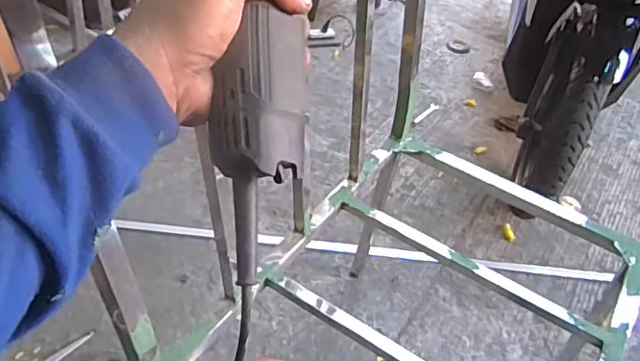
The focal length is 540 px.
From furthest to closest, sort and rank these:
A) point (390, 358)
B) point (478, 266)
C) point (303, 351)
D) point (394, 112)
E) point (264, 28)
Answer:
point (303, 351) → point (394, 112) → point (478, 266) → point (390, 358) → point (264, 28)

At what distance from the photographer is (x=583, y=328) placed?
29.05 inches

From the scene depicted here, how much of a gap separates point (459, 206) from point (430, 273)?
281mm

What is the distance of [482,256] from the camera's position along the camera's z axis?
144.7 cm

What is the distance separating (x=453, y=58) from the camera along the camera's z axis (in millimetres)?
2189

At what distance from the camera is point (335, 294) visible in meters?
1.29

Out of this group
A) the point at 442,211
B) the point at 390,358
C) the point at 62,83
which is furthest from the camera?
the point at 442,211

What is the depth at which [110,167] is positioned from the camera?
0.28m

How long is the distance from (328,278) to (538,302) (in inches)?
24.27

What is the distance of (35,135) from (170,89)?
0.07 meters

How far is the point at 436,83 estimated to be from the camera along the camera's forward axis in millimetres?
2043

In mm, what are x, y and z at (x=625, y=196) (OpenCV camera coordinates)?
(989, 53, 1708)

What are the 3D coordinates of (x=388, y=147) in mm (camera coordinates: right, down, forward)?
(126, -59, 979)

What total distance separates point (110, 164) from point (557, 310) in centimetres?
70.7

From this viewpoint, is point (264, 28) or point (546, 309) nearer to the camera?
point (264, 28)

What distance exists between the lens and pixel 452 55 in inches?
86.96

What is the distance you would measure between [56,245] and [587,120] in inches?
48.49

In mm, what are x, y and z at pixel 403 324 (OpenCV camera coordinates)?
(196, 336, 1248)

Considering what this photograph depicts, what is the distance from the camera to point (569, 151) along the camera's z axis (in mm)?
1242

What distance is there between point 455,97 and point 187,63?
5.886 ft

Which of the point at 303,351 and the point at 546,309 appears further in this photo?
the point at 303,351

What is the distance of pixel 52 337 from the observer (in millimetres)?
1126

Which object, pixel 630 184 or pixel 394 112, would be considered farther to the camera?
pixel 630 184
